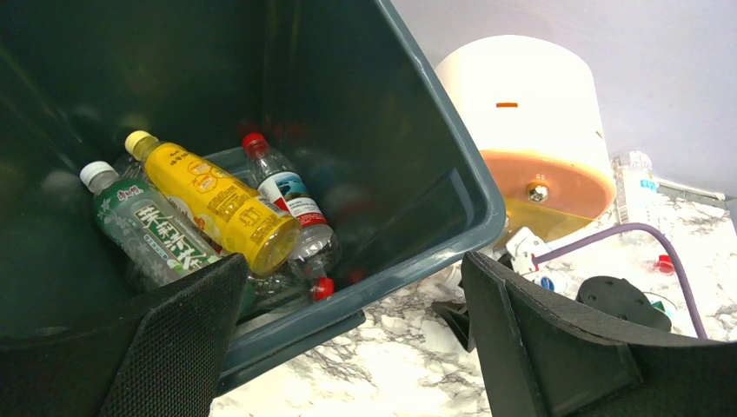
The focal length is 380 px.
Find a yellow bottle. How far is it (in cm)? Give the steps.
Position in the image: (249, 226)
Edge pixels: (190, 219), (225, 172)
Apparent span = √((225 - 190)² + (219 - 172)²) = 59 px
True span ≈ 5.7 cm
Depth = focal length × true span / apparent span = 380 × 5.7 / 59 = 36.7 cm
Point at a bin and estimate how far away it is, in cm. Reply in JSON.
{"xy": [305, 71], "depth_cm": 37.0}
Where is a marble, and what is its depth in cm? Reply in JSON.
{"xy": [395, 369], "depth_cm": 49.5}
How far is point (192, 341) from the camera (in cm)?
10.3
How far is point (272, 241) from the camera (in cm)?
34.5
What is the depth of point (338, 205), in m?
0.411
